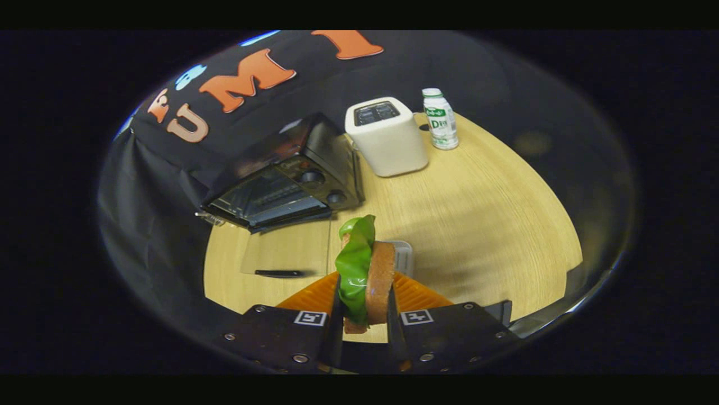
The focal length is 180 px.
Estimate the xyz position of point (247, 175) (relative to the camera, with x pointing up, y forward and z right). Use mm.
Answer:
(67, 264, -199)

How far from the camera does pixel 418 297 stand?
91 millimetres

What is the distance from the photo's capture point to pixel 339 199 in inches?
12.09

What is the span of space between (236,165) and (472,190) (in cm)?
50.3

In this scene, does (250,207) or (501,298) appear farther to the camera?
(250,207)

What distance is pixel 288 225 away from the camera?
0.44m

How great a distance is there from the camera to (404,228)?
29.8 cm

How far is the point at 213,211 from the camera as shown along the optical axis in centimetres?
35.6

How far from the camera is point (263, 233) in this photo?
47.7cm

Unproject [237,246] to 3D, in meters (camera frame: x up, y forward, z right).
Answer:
(-0.150, 0.532, -0.454)

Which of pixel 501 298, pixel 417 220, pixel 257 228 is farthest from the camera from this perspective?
pixel 257 228

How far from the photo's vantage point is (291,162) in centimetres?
23.0

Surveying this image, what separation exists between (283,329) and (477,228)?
28.1cm

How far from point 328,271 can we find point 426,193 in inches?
9.47

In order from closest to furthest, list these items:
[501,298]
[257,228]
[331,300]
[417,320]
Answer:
[417,320] < [331,300] < [501,298] < [257,228]

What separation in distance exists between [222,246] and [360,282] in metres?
0.80

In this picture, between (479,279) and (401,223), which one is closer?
(479,279)

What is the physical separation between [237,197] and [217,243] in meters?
0.44

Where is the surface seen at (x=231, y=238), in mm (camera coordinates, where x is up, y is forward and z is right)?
(-131, 584, -529)

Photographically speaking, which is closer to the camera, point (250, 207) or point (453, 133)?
point (453, 133)

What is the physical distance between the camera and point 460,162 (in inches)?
12.23

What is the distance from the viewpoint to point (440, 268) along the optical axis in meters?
0.24

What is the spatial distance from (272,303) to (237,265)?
24.6 cm
